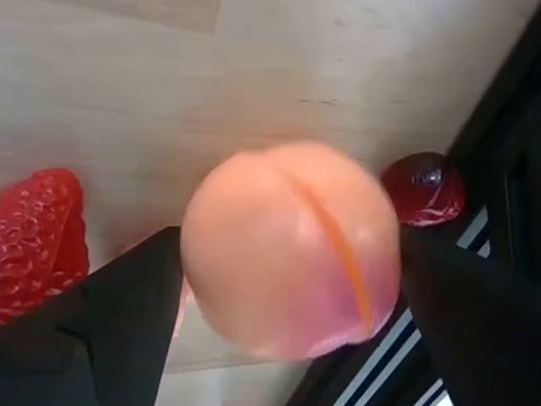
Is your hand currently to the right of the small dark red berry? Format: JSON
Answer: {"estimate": false}
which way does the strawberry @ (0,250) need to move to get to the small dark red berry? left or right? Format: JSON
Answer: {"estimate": "right"}
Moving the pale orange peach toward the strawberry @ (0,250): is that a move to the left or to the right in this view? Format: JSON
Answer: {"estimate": "left"}
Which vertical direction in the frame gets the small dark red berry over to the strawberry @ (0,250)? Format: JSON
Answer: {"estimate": "down"}
